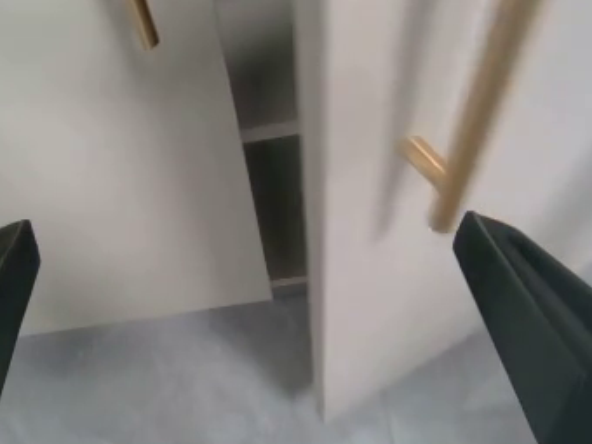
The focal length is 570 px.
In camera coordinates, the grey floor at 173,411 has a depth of 712 mm.
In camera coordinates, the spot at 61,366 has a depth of 733 mm.
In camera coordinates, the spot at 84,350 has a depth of 746 mm.
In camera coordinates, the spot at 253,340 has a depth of 756 mm.
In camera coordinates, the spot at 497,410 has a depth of 718 mm.
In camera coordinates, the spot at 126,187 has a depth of 432 mm.
